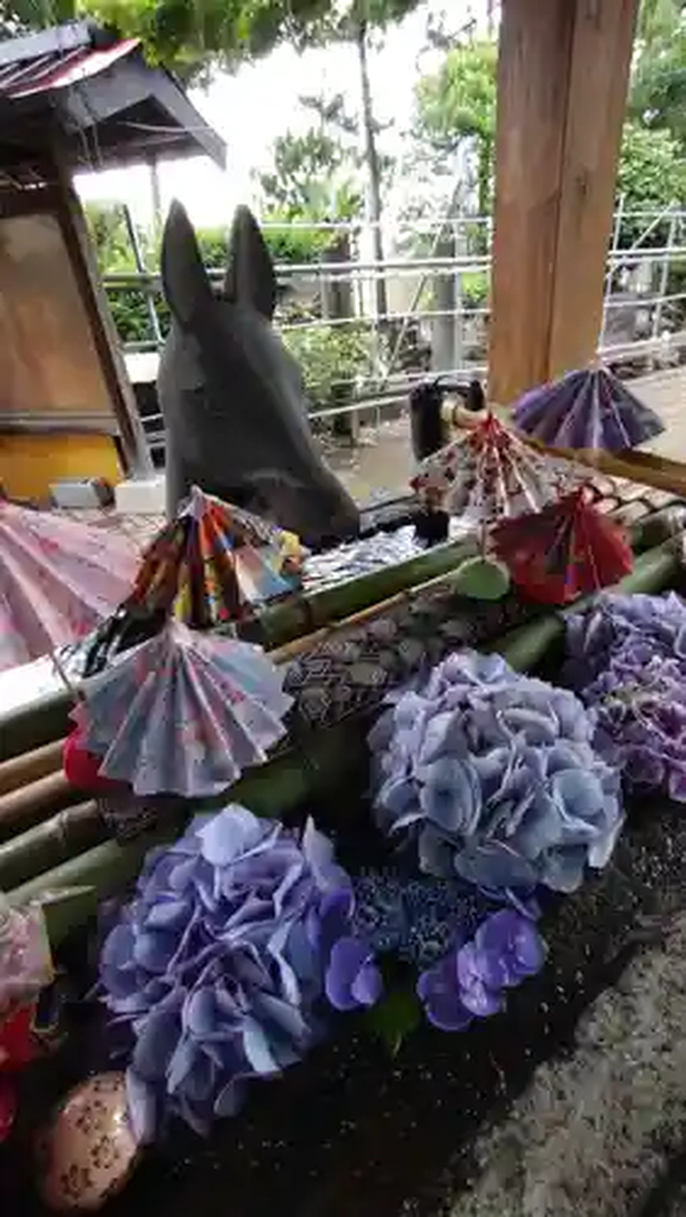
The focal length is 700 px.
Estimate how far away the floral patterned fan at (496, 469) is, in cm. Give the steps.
Opposite edges: (411, 485), (581, 478)
Actual size ≈ 16.8 cm
Size in the image = √((581 − 411)² + (485 − 478)²) = 170 px
Distance from the camera = focal length × actual size ÷ size in the image = 700 × 16.8 ÷ 170 = 69.2 cm
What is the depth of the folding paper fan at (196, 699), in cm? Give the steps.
Opposite edges: (75, 709), (290, 709)
Actual size ≈ 15.2 cm
Size in the image = 290 − 75 = 215 px
Distance from the camera = focal length × actual size ÷ size in the image = 700 × 15.2 ÷ 215 = 49.5 cm
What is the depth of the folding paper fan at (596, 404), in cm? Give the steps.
Opposite edges: (509, 416), (660, 417)
Actual size ≈ 15.8 cm
Size in the image = √((660 − 509)² + (417 − 416)²) = 151 px
Distance from the camera = focal length × actual size ÷ size in the image = 700 × 15.8 ÷ 151 = 73.2 cm
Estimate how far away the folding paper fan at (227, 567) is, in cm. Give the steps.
Opposite edges: (159, 530), (291, 592)
Actual size ≈ 11.9 cm
Size in the image = √((291 − 159)² + (592 − 530)²) = 146 px
Distance from the camera = focal length × actual size ÷ size in the image = 700 × 11.9 ÷ 146 = 57.1 cm
